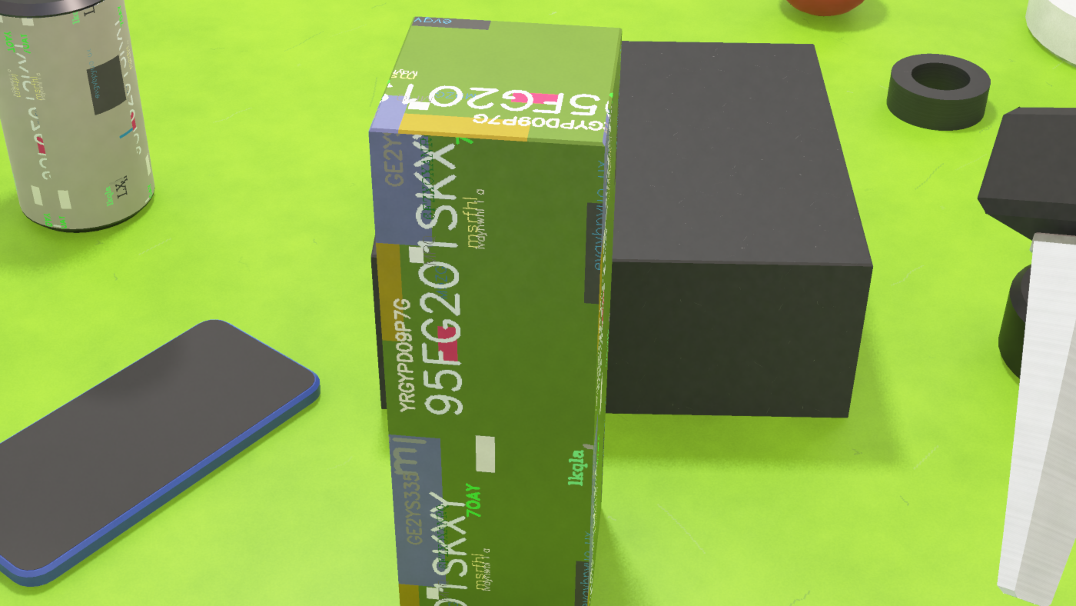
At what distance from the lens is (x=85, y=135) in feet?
2.374

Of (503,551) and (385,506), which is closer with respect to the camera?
(503,551)

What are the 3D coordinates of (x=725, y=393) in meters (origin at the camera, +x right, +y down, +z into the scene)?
(0.078, 0.038, 0.642)

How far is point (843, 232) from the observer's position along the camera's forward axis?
620 mm

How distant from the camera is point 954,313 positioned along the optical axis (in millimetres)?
709

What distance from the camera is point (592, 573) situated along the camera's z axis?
56.6 centimetres

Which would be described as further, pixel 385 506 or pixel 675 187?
pixel 675 187

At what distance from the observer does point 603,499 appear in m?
0.609

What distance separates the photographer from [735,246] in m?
0.611

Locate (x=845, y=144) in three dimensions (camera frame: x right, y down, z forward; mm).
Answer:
(165, -85, 830)

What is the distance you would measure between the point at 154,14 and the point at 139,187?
228 millimetres

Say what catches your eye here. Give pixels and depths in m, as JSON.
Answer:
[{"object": "phone", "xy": [138, 444], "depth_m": 0.621}]

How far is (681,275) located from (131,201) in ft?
0.983

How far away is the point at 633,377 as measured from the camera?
638mm

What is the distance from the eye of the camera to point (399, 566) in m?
0.534

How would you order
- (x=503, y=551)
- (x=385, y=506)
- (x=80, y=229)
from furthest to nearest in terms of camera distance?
1. (x=80, y=229)
2. (x=385, y=506)
3. (x=503, y=551)

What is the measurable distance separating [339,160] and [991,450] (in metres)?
0.368

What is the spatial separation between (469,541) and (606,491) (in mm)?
103
